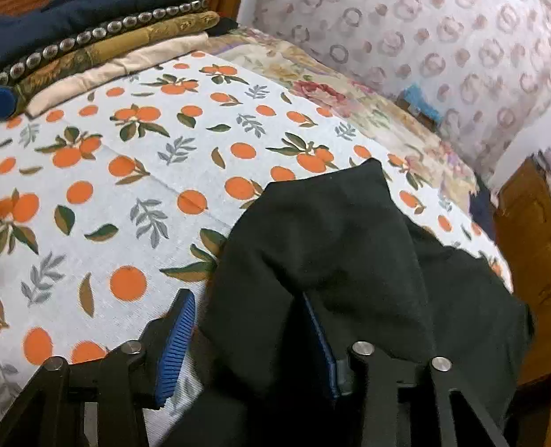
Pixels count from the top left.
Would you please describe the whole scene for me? A dark, rumpled piece of fabric lies on a white cloth printed with orange dots and green and grey leaves. Other patterned and dark fabrics sit toward the top of the view, and dark gripper fingers reach in from the bottom edge.
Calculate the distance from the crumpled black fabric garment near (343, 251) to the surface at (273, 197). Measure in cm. Around 5.0 centimetres
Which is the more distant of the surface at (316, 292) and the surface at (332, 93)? The surface at (332, 93)
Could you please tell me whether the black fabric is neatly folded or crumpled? It is crumpled, with loose folds and creases.
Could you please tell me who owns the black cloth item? I'm sorry, but the photo doesn't show who owns it.
